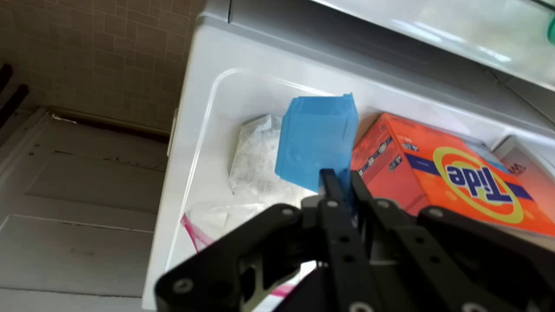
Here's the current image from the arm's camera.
Query: Is the point at (400, 138) nearer to the point the photo was taken from than the point at (48, 38)?
Result: yes
Query: I'm checking: the point at (143, 216) further than 0.74 m from the camera?
Result: yes
Query: Looking at this photo, what's the depth of the point at (118, 222) (m)?
Result: approx. 1.185 m
Query: For this photo, is the point at (442, 23) or the point at (83, 125) closer to the camera?
Result: the point at (442, 23)
Query: Judging from the image, how far is the point at (83, 125) from the point at (400, 138) (m)?
Result: approx. 1.505 m
